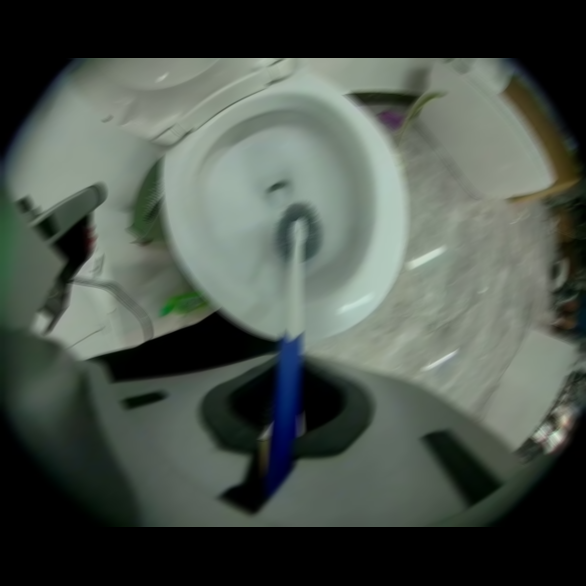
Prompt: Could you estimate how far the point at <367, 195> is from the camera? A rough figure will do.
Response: Somewhere near 13 centimeters.

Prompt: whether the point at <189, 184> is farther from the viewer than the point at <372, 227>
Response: yes

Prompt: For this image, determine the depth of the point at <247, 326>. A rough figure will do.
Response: Maybe 16 centimeters.

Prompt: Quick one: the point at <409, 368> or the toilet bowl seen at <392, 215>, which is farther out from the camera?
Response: The point at <409, 368> sits farther back.

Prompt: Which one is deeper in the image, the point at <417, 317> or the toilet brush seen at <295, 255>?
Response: The point at <417, 317> is farther.

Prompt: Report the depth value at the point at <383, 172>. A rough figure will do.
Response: It's roughly 11 centimeters from the lens.

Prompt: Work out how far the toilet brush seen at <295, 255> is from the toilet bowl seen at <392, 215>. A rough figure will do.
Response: That's roughly 11 centimeters.

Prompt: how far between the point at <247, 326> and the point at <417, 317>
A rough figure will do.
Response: My estimate is 65 centimeters.

